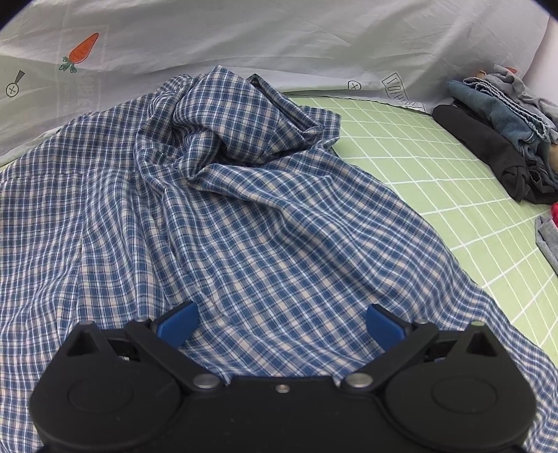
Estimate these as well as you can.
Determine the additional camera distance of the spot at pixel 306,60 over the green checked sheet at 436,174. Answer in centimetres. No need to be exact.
6 cm
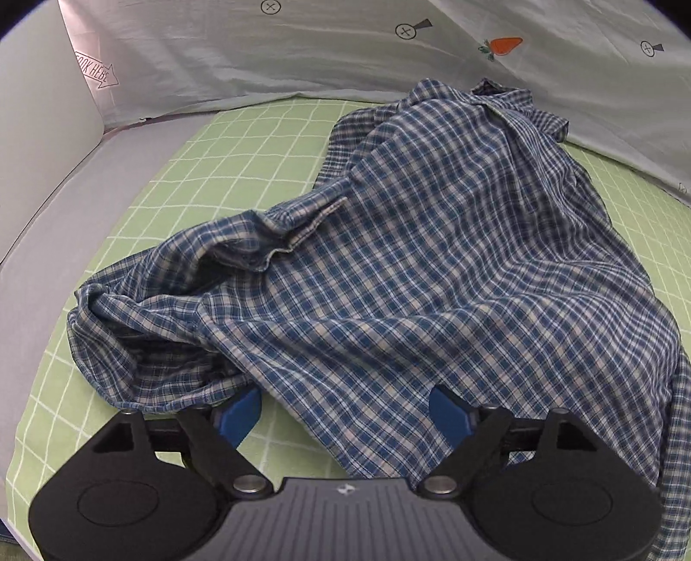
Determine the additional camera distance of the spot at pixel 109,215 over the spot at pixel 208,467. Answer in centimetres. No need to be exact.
23 cm
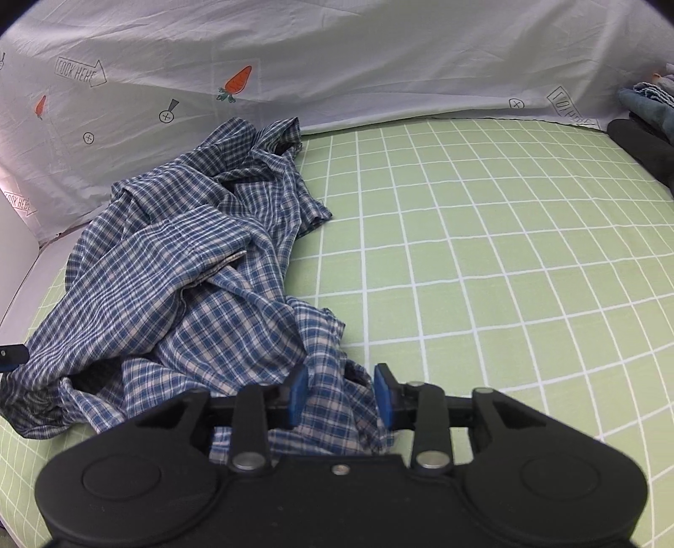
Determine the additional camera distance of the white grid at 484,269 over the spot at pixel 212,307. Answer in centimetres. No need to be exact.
4 cm
